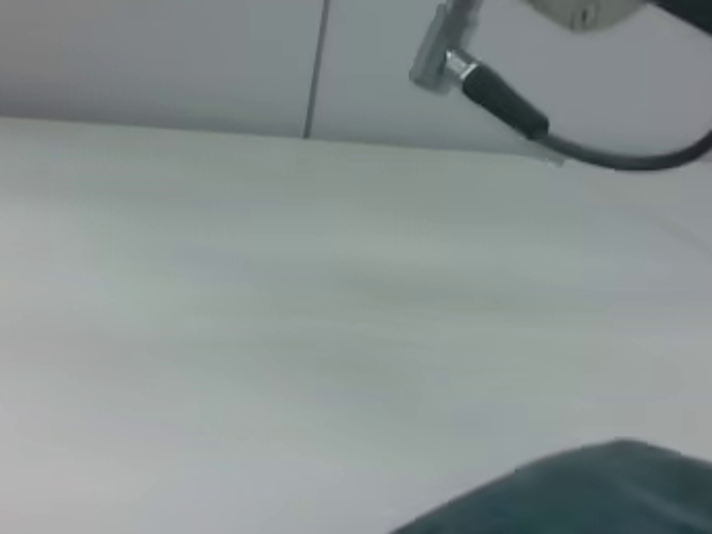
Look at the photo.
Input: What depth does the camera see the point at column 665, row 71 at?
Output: About 96.6cm.
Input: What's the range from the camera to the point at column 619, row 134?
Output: Maybe 98.0cm.
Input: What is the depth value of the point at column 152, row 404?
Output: About 47.5cm.
